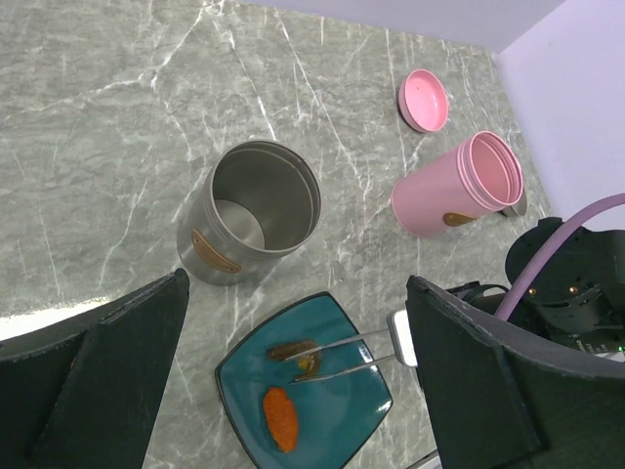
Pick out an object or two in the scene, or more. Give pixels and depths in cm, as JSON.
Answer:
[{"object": "steel canister", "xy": [256, 210], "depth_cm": 45.8}, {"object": "pink lid", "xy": [424, 100], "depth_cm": 70.6}, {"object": "teal square plate", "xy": [352, 405], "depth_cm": 46.2}]

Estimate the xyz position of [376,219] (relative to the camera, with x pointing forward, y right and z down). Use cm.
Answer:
(58.5, 10.0, -2.7)

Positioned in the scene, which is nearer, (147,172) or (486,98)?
(147,172)

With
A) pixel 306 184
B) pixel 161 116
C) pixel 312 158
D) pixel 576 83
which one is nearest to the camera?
pixel 306 184

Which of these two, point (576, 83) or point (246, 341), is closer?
point (246, 341)

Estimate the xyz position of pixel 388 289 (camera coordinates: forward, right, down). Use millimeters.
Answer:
(557, 112, 77)

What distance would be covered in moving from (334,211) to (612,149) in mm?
636

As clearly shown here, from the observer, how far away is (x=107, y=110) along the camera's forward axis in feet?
1.441

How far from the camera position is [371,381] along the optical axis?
1.575 feet

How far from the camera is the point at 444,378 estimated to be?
10.6 cm

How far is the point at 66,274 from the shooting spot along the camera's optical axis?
14.77 inches

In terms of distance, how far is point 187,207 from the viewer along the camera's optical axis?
0.451 metres

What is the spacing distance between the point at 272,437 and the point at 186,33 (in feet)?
1.709

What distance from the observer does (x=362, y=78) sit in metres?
0.662

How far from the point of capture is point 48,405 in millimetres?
72

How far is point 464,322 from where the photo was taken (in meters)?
0.095

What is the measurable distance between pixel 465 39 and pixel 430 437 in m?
0.808

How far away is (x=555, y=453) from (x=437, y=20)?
2.843ft
